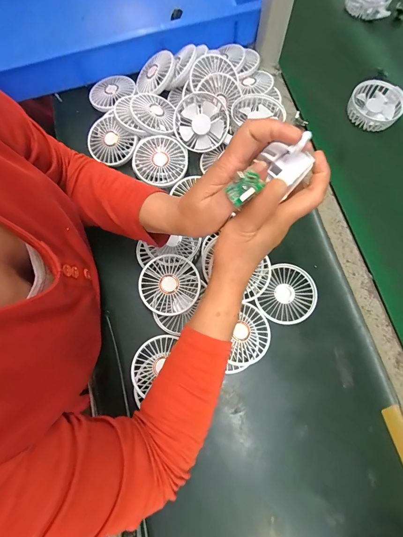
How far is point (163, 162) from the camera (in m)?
0.451
